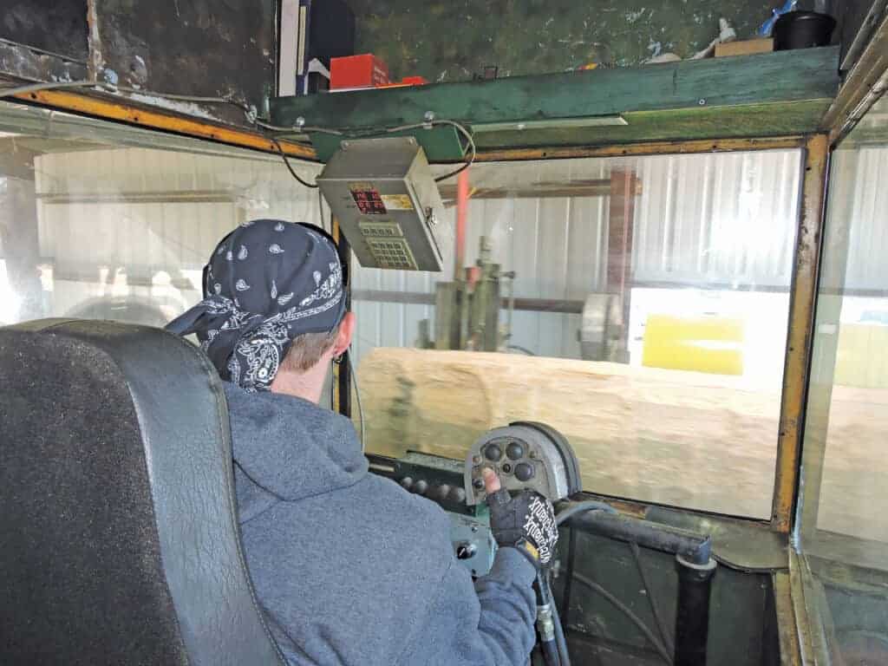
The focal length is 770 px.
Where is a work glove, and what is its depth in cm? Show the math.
Position in the image: (522, 521)
Endpoints: (484, 473), (551, 560)
Apparent size = √((551 − 484)² + (560 − 473)²) = 110 px
Physical size ≈ 18.0 cm
Depth = focal length × physical size ÷ apparent size = 770 × 18.0 ÷ 110 = 126.0 cm
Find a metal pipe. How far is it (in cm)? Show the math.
Position in the image: (645, 534)
Endpoints: (571, 517), (711, 551)
Apparent size = √((711 − 571)² + (551 − 517)²) = 144 px
Physical size ≈ 28.2 cm
Depth = focal length × physical size ÷ apparent size = 770 × 28.2 ÷ 144 = 150.8 cm
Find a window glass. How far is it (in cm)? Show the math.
Position in the image: (601, 324)
Endpoints: (356, 345), (786, 306)
Apparent size = √((786 − 356)² + (345 − 306)²) = 432 px
Physical size ≈ 99.1 cm
Depth = focal length × physical size ÷ apparent size = 770 × 99.1 ÷ 432 = 176.6 cm
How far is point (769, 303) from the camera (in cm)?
162.3
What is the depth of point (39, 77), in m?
1.268
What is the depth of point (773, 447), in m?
1.647
